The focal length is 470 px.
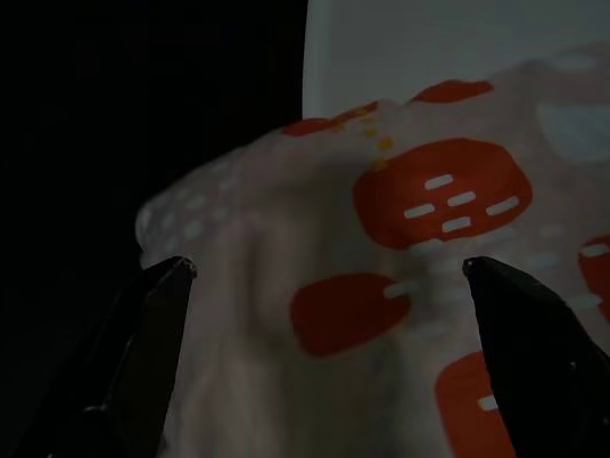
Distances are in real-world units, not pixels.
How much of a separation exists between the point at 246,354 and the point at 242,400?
0.022m

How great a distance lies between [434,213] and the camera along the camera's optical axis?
0.245 m

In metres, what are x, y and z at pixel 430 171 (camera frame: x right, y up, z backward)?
(0.069, 0.032, -0.257)

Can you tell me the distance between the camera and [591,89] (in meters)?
0.290

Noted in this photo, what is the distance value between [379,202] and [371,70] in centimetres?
16.3

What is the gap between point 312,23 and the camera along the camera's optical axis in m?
0.350

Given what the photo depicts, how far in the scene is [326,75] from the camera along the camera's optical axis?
37.1cm

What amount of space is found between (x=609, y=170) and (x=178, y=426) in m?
0.273

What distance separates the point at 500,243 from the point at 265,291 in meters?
0.123

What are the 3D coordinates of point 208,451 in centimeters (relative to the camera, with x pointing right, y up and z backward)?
(-4.9, -11.4, -23.7)

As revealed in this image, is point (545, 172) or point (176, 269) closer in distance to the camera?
point (176, 269)

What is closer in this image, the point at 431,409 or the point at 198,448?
the point at 431,409

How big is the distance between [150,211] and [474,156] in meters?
0.219

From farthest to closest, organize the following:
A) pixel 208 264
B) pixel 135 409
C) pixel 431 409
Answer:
1. pixel 208 264
2. pixel 431 409
3. pixel 135 409

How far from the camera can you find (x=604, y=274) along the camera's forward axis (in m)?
0.227

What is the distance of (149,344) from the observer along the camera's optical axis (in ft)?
0.272

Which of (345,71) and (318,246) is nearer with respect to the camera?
(318,246)

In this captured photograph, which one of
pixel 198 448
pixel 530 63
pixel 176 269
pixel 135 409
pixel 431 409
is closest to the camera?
pixel 135 409

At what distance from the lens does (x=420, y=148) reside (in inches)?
10.50

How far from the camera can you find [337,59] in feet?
1.194

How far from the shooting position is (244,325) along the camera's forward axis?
246 millimetres

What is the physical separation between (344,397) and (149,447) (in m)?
0.148

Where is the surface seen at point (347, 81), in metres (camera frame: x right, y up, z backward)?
(0.034, 0.119, -0.374)
